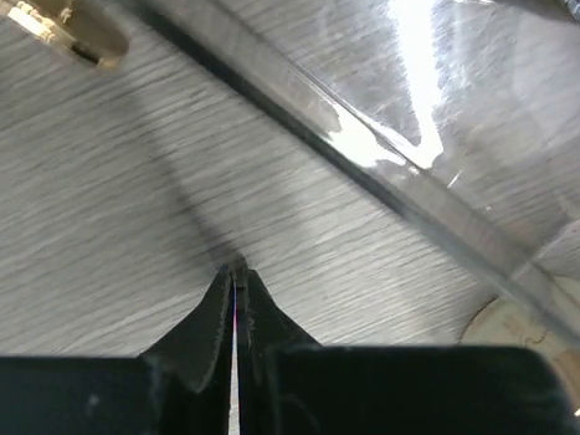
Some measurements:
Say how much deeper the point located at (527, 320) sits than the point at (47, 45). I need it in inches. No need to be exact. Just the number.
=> 2
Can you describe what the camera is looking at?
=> The camera looks down at a grey surface with a streaky, wood-like grain. A clear, shiny see-through object with a straight edge fills the upper right, with a shiny gold-coloured item at the upper left and a pale round item at the lower right. Dark gripper fingers come in from the bottom.
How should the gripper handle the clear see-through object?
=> Grip it gently by its edge, so the clear surface doesn't get scratched or cracked.
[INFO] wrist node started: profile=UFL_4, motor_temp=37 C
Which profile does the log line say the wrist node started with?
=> The wrist node started with profile UFL_4.
